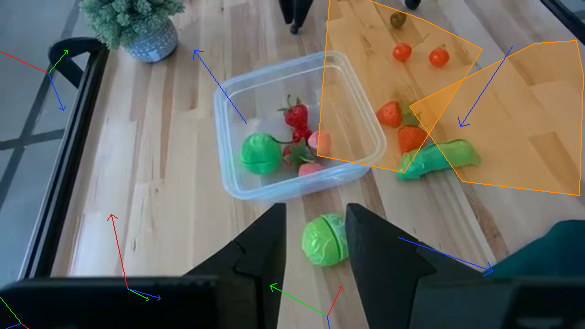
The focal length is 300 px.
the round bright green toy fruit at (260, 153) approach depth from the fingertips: 23.7 cm
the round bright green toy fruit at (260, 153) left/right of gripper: left
